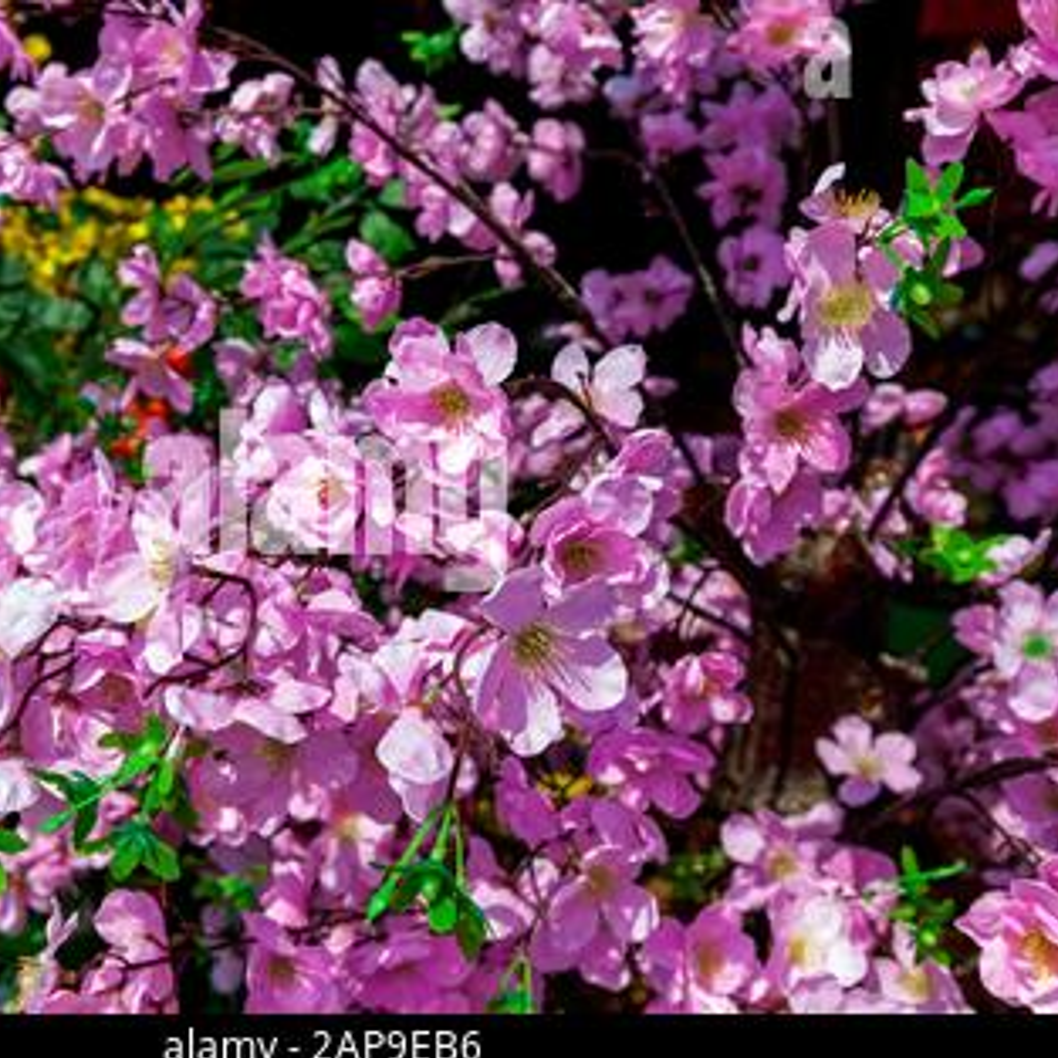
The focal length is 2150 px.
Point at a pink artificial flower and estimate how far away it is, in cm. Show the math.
Location: (545, 660)
Opposite edges: (525, 752), (569, 593)
Size in the image = √((569 - 525)² + (752 - 593)²) = 165 px
Real size ≈ 4.5 cm
Depth = focal length · real size / size in the image = 2150 · 4.5 / 165 = 58.6 cm
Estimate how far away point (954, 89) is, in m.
0.69
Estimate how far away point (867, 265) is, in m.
0.61
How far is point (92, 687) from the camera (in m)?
0.63
